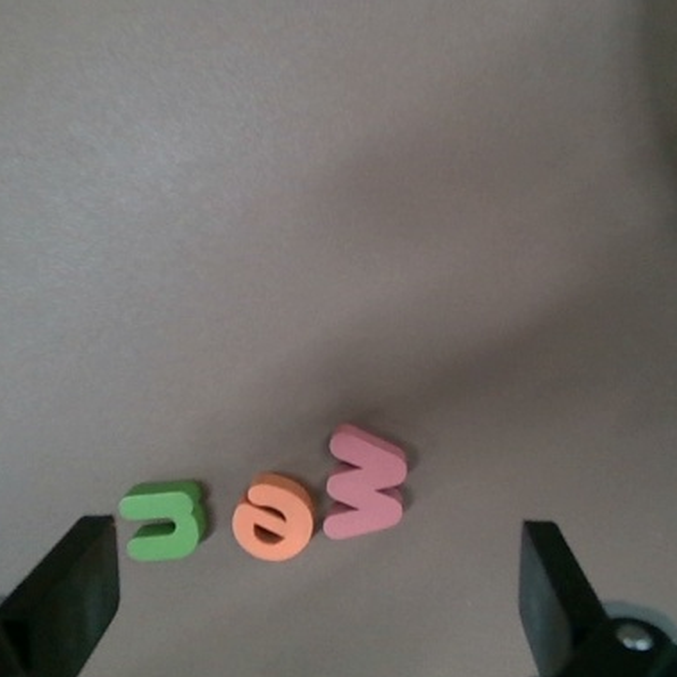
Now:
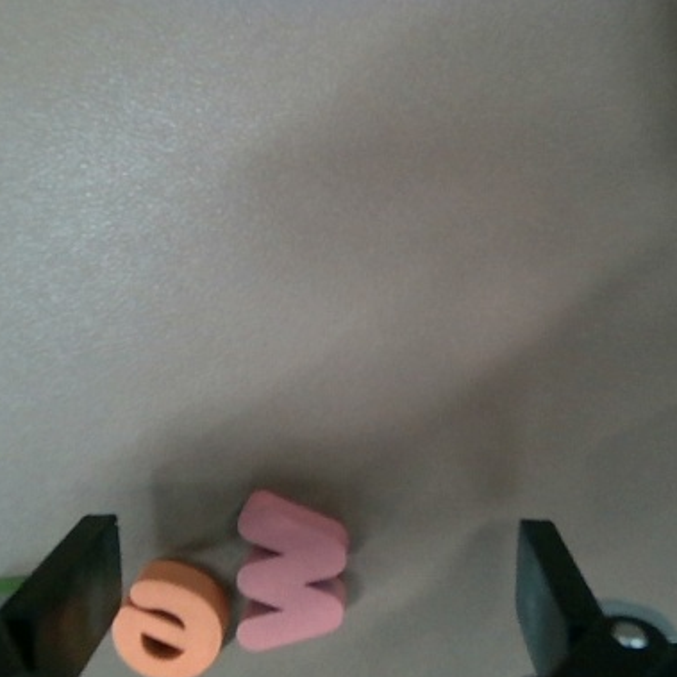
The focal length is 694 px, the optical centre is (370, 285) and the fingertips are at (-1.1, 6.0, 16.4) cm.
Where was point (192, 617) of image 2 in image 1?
[291, 512]
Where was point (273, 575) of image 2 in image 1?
[352, 483]
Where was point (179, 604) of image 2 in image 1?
[282, 502]
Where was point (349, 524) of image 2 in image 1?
[408, 448]
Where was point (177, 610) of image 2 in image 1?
[281, 506]
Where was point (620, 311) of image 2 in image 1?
[606, 297]
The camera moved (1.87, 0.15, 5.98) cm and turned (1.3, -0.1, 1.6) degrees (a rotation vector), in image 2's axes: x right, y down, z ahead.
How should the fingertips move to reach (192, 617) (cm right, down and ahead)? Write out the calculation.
Same point in image 1: (291, 512)
Lens distortion: small
Without the rotation = (291, 512) rotated by (-1.3, 0.1, -1.6) degrees = (298, 532)
Parallax in x = 298 − 192 = 106 px
Pixels from centre = 298 − 370 = -72 px
Depth = (focal length × move right − pixels from centre × move ahead) / parallax = (694 × 1.87 − (-72) × 5.98) / 106 = (1297.78 − (-430.56)) / 106 = 1728.34 / 106 = 16.3 cm
Right of the camera = (x − centre x) × depth / focal length = (192 − 370) × 16.3 / 694 = -4.2 cm
Down from the camera = (y − centre y) × depth / focal length = (617 − 285) × 16.3 / 694 = 7.8 cm
Offset = (right, down, depth) − fingertips = (-4.2, 7.8, 16.3) − (-1.1, 6.0, 16.4) = (-3.1, 1.8, -0.1) cm
Is that point where the fingertips would close? no
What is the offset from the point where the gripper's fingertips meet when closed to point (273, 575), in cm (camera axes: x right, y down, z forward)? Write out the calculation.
Same point in image 1: (352, 483)
Lens distortion: small
Without the rotation = (352, 483) rotated by (-1.3, 0.1, -1.6) degrees = (359, 501)
Parallax in x = 359 − 273 = 86 px
Pixels from centre = 359 − 370 = -11 px
Depth = (focal length × move right − pixels from centre × move ahead) / parallax = (694 × 1.87 − (-11) × 5.98) / 86 = (1297.78 − (-65.78)) / 86 = 1363.56 / 86 = 15.9 cm
Right of the camera = (x − centre x) × depth / focal length = (273 − 370) × 15.9 / 694 = -2.2 cm
Down from the camera = (y − centre y) × depth / focal length = (575 − 285) × 15.9 / 694 = 6.6 cm
Offset = (right, down, depth) − fingertips = (-2.2, 6.6, 15.9) − (-1.1, 6.0, 16.4) = (-1.1, 0.6, -0.5) cm
Is that point where the fingertips would close? yes
